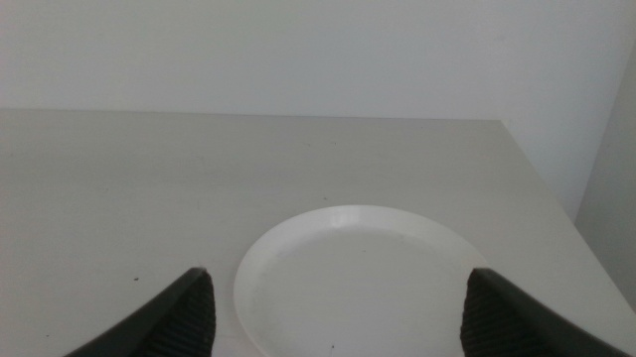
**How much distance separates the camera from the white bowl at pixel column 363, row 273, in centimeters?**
34.9 centimeters.

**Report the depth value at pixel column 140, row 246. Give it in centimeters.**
38.6 centimeters.

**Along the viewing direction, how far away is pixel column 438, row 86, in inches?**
24.2 inches.

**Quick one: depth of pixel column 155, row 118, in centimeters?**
64.5 centimeters.

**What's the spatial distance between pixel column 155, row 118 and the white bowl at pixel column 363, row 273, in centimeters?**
42.9 centimeters.

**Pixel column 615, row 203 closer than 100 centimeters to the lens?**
Yep.

